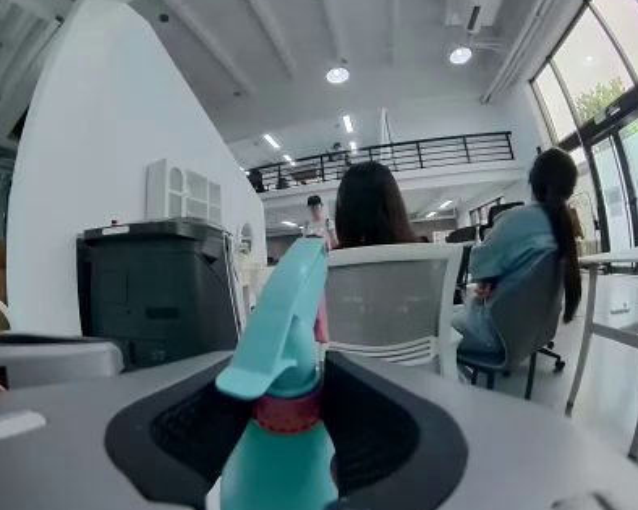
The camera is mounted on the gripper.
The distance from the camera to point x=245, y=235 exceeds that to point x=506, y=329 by 3.06 m.
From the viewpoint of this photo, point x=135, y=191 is 1.80 m away.
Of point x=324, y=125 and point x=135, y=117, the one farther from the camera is point x=324, y=125.
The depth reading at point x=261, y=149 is 6.11 m.
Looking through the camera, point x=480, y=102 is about 4.76 m away.
